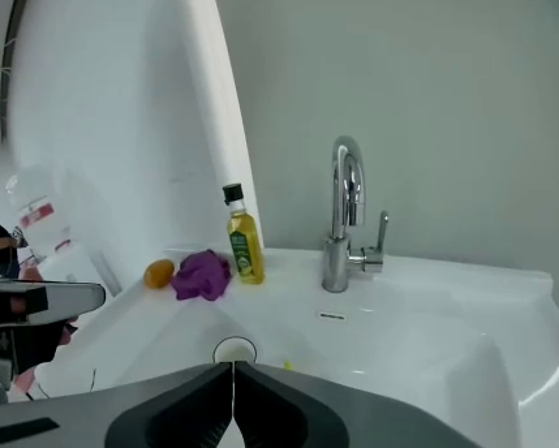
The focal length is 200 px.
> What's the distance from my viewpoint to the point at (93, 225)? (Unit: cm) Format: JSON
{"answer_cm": 77.3}
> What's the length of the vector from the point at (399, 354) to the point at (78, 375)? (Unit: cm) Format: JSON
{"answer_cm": 55.0}
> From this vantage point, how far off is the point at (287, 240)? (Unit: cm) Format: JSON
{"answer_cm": 58.9}
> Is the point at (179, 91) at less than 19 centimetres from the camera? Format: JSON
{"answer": false}
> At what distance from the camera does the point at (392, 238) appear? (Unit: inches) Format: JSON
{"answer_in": 19.2}
